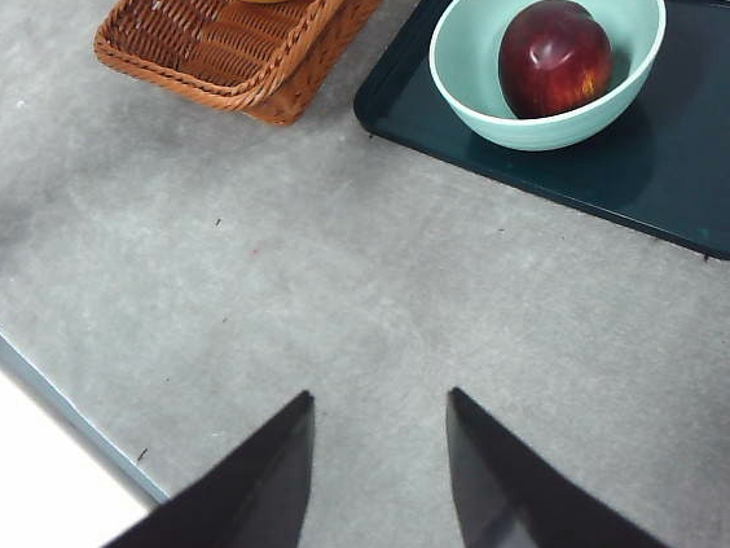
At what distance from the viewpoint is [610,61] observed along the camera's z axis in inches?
12.04

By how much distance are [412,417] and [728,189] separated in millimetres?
199

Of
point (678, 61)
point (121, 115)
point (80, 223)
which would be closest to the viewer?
point (678, 61)

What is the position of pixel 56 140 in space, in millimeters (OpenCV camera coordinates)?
(-272, -118, 522)

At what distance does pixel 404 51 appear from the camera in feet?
1.365

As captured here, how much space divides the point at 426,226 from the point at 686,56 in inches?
7.04

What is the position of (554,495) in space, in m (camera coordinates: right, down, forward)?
(0.026, 0.030, 0.079)

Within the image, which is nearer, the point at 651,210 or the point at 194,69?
the point at 651,210

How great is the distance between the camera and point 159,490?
0.341m

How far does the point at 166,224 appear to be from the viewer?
43.0 centimetres

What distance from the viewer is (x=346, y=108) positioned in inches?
16.39

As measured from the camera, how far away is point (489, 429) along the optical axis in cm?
10.0

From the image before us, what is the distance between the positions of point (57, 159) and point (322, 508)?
38.6 centimetres

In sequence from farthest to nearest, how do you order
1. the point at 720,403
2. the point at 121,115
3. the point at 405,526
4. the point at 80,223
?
the point at 121,115
the point at 80,223
the point at 405,526
the point at 720,403

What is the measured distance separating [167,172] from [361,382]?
0.242m

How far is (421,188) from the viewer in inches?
14.38

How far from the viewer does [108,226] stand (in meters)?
0.451

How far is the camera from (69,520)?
13.91 inches

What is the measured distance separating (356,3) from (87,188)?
259 millimetres

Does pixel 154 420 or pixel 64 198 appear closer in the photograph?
pixel 154 420

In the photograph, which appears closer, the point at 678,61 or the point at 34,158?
the point at 678,61

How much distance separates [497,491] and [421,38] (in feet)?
1.276

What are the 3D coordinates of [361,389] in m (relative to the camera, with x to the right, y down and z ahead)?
(-0.002, 0.064, 0.322)
